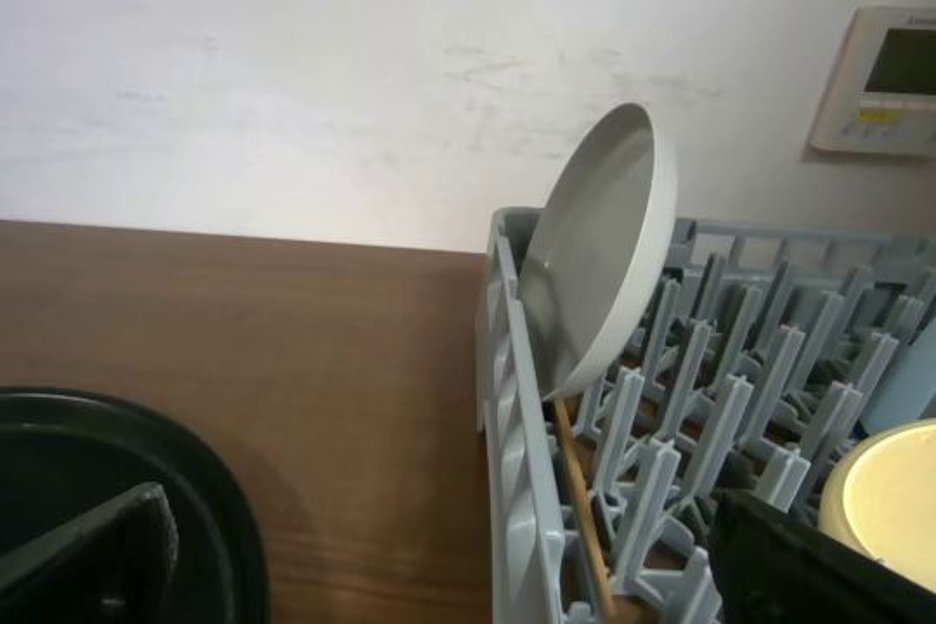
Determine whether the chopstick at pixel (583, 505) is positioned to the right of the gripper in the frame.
yep
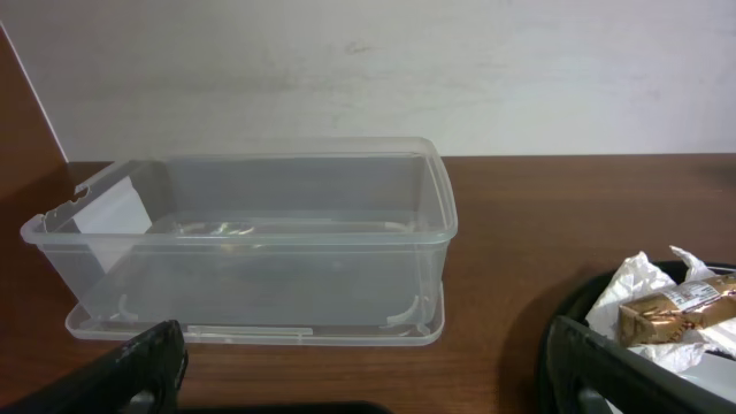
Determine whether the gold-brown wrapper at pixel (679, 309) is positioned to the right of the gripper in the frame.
yep
